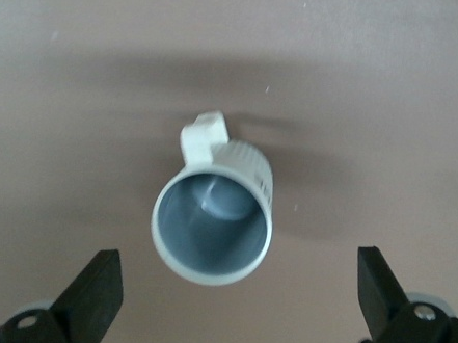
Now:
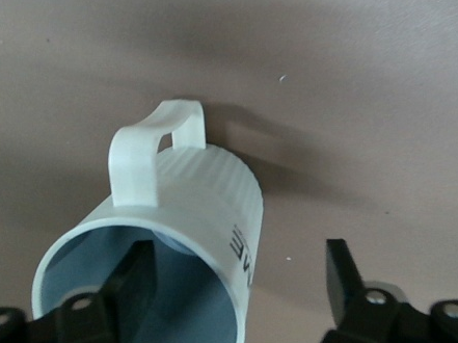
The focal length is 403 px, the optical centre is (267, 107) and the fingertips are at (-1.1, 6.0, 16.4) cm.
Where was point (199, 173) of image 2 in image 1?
[229, 151]
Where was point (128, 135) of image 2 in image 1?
[190, 128]
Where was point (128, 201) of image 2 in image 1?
[197, 161]
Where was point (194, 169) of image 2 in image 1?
[226, 150]
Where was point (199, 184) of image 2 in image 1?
[231, 154]
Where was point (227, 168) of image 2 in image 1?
[245, 149]
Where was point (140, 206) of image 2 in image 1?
[204, 163]
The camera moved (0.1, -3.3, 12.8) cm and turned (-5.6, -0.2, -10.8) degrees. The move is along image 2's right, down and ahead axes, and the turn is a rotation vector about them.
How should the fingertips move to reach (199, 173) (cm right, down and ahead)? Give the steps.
Match in image 1: (229, 151)
Lens distortion: small
With the camera's turn undone = (229, 151) rotated by (5.6, 0.2, 10.8) degrees = (227, 104)
Shift in y = 104 - 173 = -69 px
Pixels from centre = 104 - 107 = -3 px
Depth = (focal length * move down - pixels from centre * move ahead) / shift = (403 * (-3.3) - (-3) * 12.8) / (-69) = (-1329.9 - (-38.4)) / (-69) = -1291.5 / (-69) = 18.7 cm
Right of the camera = (x - centre x) * depth / focal length = (199 - 267) * 18.7 / 403 = -3.2 cm
Down from the camera = (y - centre y) * depth / focal length = (173 - 107) * 18.7 / 403 = 3.1 cm
Offset = (right, down, depth) - fingertips = (-3.2, 3.1, 18.7) - (-1.1, 6.0, 16.4) = (-2.1, -2.9, 2.3) cm
Is that point where the fingertips would close? no
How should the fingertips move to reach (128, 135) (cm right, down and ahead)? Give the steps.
Match in image 1: (190, 128)
Lens distortion: small
With the camera's turn undone = (190, 128) rotated by (5.6, 0.2, 10.8) degrees = (192, 74)
Shift in x = 192 - 128 = 64 px
Pixels from centre = 192 - 267 = -75 px
Depth = (focal length * move right - pixels from centre * move ahead) / shift = (403 * 0.1 - (-75) * 12.8) / 64 = (40.3 - (-960)) / 64 = 1000.3 / 64 = 15.6 cm
Right of the camera = (x - centre x) * depth / focal length = (128 - 267) * 15.6 / 403 = -5.4 cm
Down from the camera = (y - centre y) * depth / focal length = (135 - 107) * 15.6 / 403 = 1.1 cm
Offset = (right, down, depth) - fingertips = (-5.4, 1.1, 15.6) - (-1.1, 6.0, 16.4) = (-4.3, -4.9, -0.8) cm
Is that point where the fingertips would close? no
